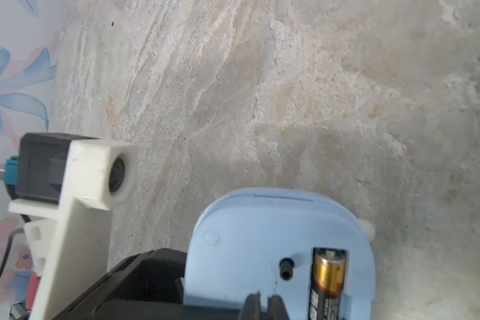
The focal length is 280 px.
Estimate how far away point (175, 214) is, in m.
0.262
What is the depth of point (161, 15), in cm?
30.2
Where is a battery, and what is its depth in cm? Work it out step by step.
Location: (329, 259)
Edge pixels: (308, 307), (339, 310)
Size in the image = sqrt((339 - 308)**2 + (310 - 307)**2) = 31 px
Physical size ~ 1.3 cm
Distance from the camera = focal length * physical size / size in the image = 280 * 1.3 / 31 = 11.7 cm
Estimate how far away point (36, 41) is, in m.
0.491
